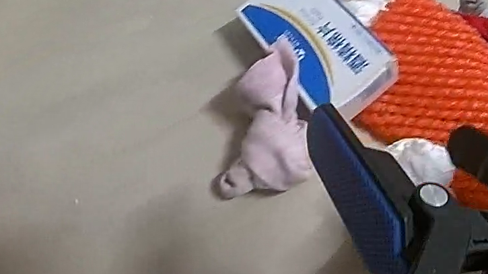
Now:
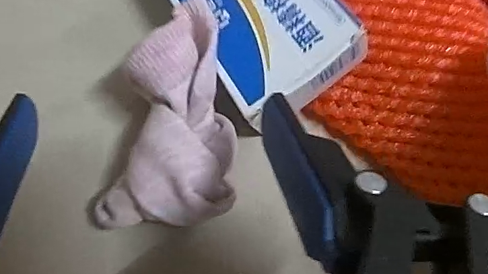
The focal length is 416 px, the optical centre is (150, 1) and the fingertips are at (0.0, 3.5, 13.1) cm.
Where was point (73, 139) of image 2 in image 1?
[194, 139]
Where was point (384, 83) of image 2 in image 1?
[411, 98]
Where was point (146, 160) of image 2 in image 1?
[257, 144]
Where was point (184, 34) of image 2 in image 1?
[276, 63]
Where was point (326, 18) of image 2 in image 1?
[370, 51]
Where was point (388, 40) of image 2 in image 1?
[413, 67]
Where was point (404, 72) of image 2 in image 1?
[424, 89]
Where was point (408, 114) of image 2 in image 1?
[429, 119]
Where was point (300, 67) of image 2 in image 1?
[353, 84]
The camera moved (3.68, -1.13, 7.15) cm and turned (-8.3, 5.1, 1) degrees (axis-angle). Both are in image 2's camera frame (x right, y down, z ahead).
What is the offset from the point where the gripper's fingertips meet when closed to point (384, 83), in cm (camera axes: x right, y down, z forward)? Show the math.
Same point in image 1: (411, 98)
Lens distortion: too large to triangulate
Estimated depth ≈ 15.5 cm
Right of the camera ≈ 10.0 cm
Down from the camera ≈ 3.5 cm
From the fingertips = (right, down, depth) - fingertips = (10.0, 3.5, 15.5) - (0.0, 3.5, 13.1) = (10.0, 0.0, 2.4) cm
Would the fingertips close on that exact spot? no
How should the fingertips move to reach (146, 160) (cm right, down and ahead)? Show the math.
Same point in image 1: (257, 144)
Lens distortion: noticeable, but triangulation still works here
Without the rotation = (257, 144) rotated by (8.3, -5.1, -1) degrees = (217, 76)
Shift in y = 76 - 160 = -84 px
Pixels from centre = 76 - 1 = 75 px
Depth = (focal length * move down - pixels from centre * move ahead) / shift = (416 * (-1.13) - 75 * 7.15) / (-84) = (-470.08 - 536.25) / (-84) = -1006.33 / (-84) = 12.0 cm
Right of the camera ≈ -0.1 cm
Down from the camera ≈ 4.9 cm
From the fingertips = (right, down, depth) - fingertips = (-0.1, 4.9, 12.0) - (0.0, 3.5, 13.1) = (-0.1, 1.4, -1.1) cm
Would the fingertips close on that exact spot? maybe
